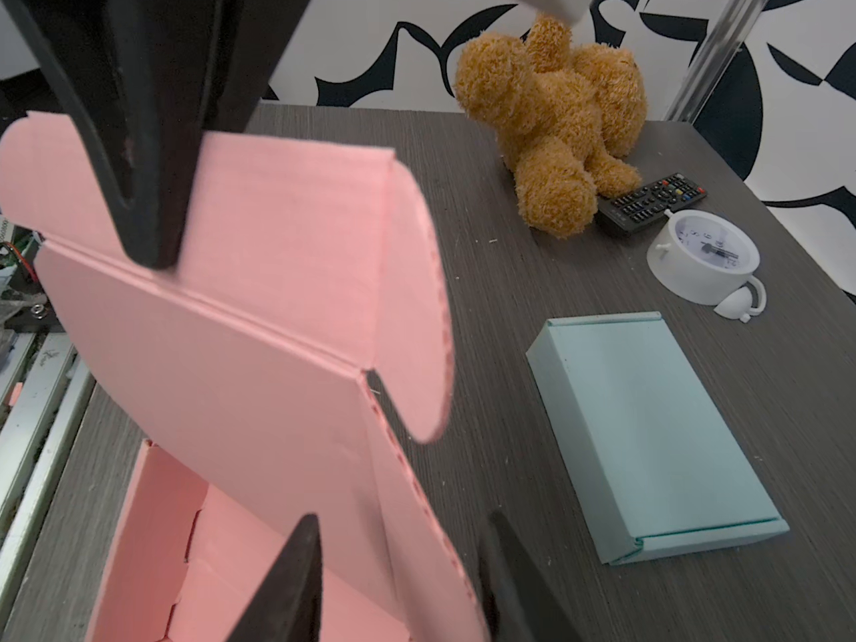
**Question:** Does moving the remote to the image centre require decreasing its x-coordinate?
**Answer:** yes

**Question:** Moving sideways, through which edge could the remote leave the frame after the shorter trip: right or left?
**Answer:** right

